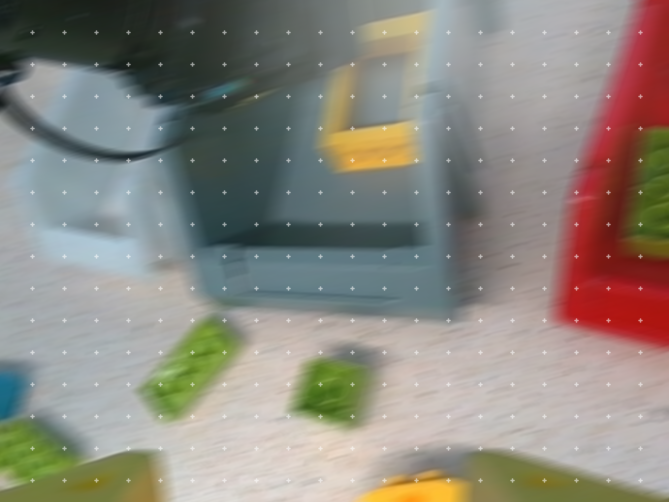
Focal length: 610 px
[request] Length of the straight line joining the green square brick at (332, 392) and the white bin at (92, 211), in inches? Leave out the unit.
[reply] 10.5
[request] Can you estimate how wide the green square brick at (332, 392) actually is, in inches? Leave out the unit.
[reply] 1.4
